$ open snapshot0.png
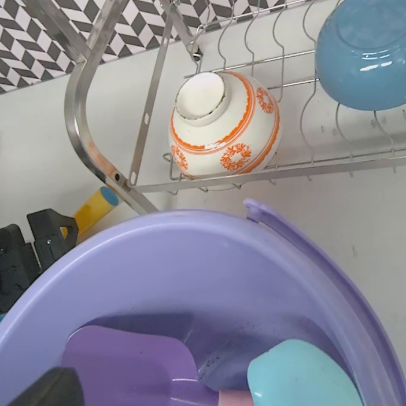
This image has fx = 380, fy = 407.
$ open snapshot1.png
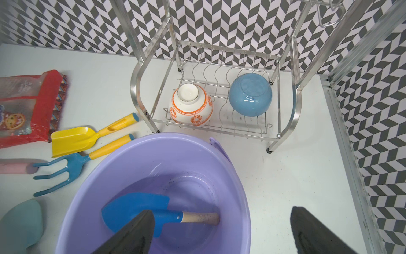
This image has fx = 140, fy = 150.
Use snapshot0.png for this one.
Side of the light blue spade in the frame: right.
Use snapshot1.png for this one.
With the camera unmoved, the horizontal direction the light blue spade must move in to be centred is right.
